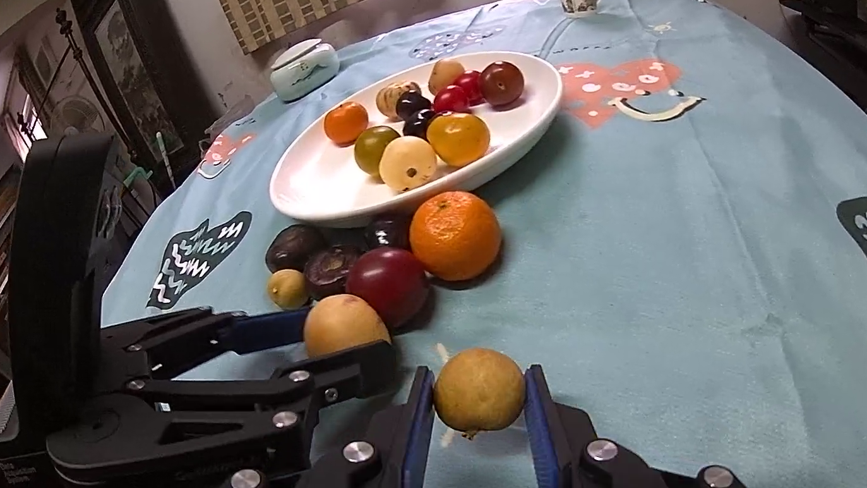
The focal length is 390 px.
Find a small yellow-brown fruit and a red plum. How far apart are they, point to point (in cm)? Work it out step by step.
Small yellow-brown fruit: at (479, 398), depth ≈ 10.7 cm
Red plum: at (388, 284), depth ≈ 17.4 cm
Gap across the image ≈ 5.3 cm
Depth gap = 17.4 − 10.7 = 6.7 cm
Total distance = √(gap across the image² + depth gap²) = √(5.3² + 6.7²) = 8.5 cm
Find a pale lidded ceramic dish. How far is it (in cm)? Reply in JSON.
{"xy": [304, 67], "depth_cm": 56.1}
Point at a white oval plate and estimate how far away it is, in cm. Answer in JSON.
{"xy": [310, 183], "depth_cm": 31.4}
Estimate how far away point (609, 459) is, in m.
0.072
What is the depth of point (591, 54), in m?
0.362
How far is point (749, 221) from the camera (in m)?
0.169
